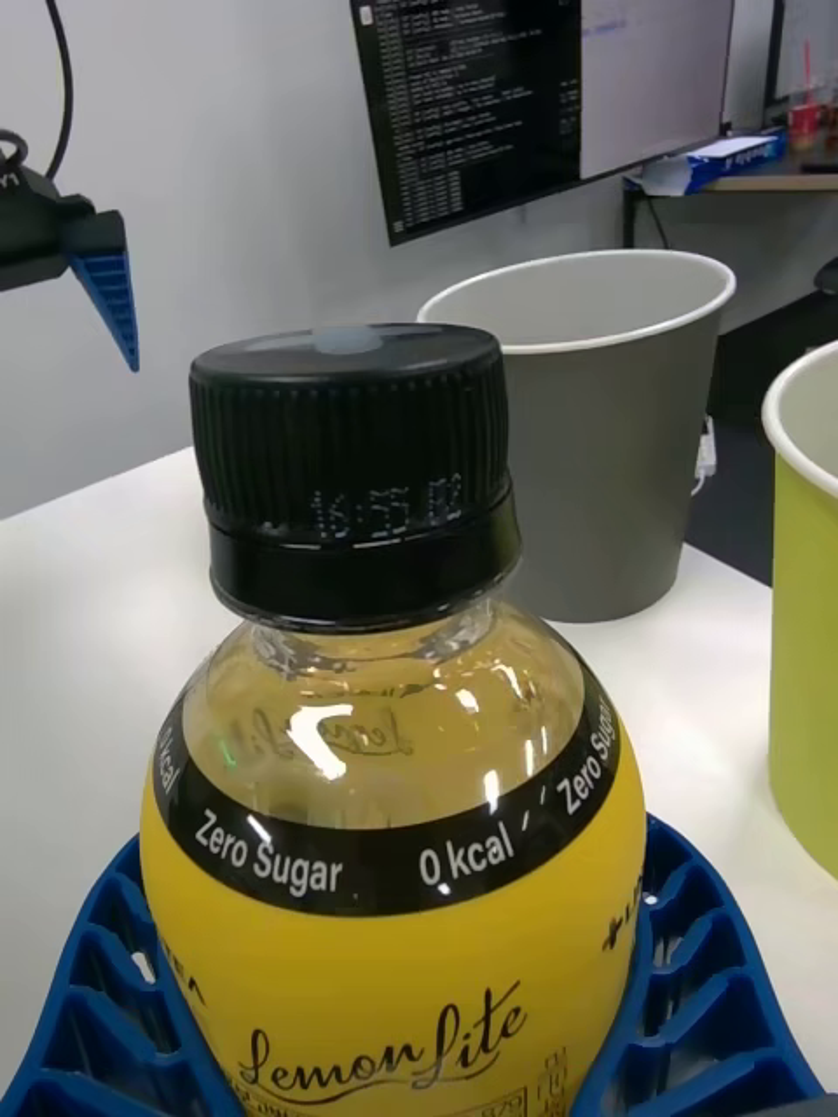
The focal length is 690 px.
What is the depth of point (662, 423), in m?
0.42
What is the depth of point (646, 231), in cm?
239.7
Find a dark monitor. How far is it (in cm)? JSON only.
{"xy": [524, 86], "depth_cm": 164.1}
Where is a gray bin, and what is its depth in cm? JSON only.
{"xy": [611, 454], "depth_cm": 43.0}
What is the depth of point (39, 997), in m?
0.37
